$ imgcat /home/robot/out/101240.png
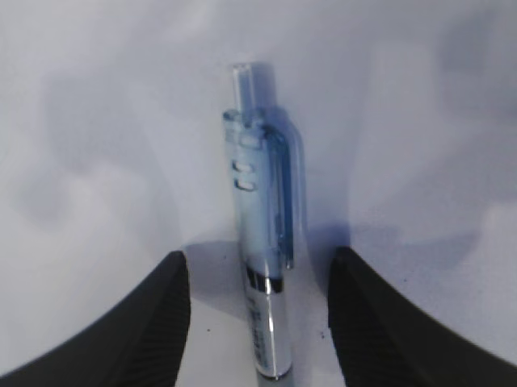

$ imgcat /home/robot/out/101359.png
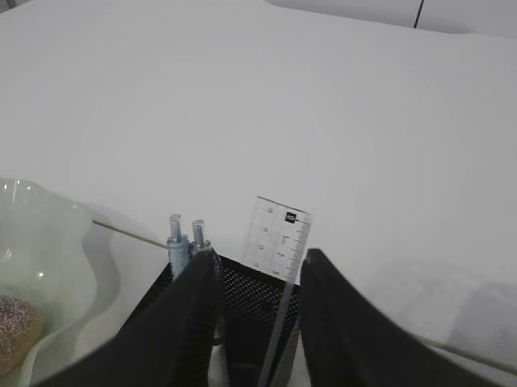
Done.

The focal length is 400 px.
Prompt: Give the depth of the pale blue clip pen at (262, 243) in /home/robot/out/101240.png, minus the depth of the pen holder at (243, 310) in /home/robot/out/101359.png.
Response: -3.9 inches

